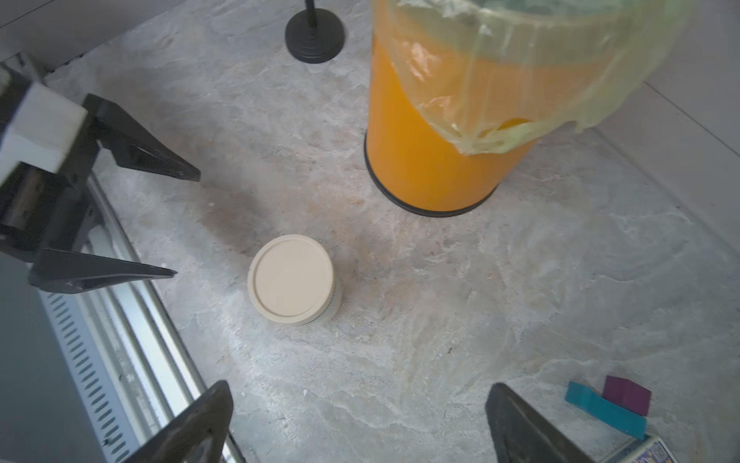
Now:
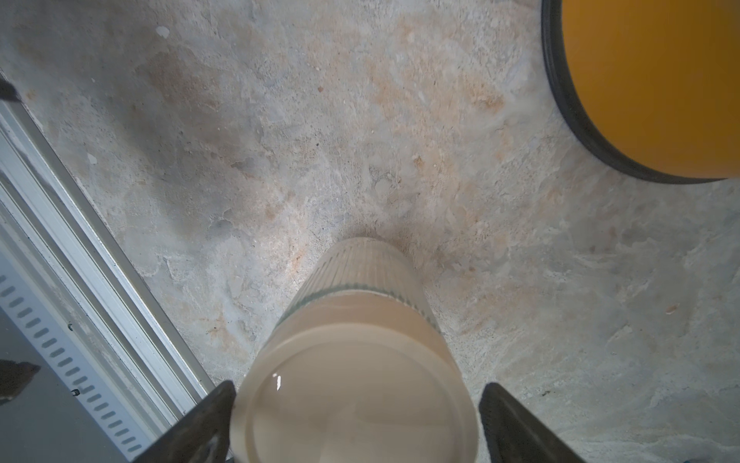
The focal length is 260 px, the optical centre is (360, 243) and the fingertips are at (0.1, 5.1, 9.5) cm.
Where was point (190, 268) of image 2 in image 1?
[211, 316]
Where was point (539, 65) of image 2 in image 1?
[374, 186]
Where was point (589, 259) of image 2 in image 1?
[433, 258]
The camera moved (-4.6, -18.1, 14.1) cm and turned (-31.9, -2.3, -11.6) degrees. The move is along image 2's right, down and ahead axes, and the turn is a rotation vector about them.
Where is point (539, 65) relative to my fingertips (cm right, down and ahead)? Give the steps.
Match in image 1: (374, 186)
Lens distortion: small
With the camera's turn undone = (374, 186) rotated by (31.9, 2.3, 11.6) degrees = (425, -2)
Shift in x = 425 - 539 = -114 px
Pixels from centre = 425 - 360 = 65 px
Depth = (focal length · move right - pixels from centre · move ahead) / shift = (260 · (-4.6) - 65 · 14.1) / (-114) = (-1196 - 916.5) / (-114) = -2112.5 / (-114) = 18.5 cm
Right of the camera ≈ 12.8 cm
Down from the camera ≈ -11.8 cm
Offset = (right, down, depth) - fingertips = (12.8, -11.8, 18.5) - (0.1, 5.1, 9.5) = (12.7, -16.9, 9.0) cm
Between the fingers? no
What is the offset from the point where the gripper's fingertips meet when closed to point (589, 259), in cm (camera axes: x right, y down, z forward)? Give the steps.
Match in image 1: (433, 258)
Lens distortion: small
With the camera's turn undone = (433, 258) rotated by (31.9, 2.3, 11.6) degrees = (465, 121)
Shift in y = 121 - 259 = -138 px
Pixels from centre = 121 - 243 = -122 px
Depth = (focal length · move down - pixels from centre · move ahead) / shift = (260 · (-18.1) - (-122) · 14.1) / (-138) = (-4706 - (-1720.2)) / (-138) = -2985.8 / (-138) = 21.6 cm
Right of the camera ≈ 19.2 cm
Down from the camera ≈ 1.3 cm
Offset = (right, down, depth) - fingertips = (19.2, 1.3, 21.6) - (0.1, 5.1, 9.5) = (19.1, -3.8, 12.1) cm
Between the fingers? no
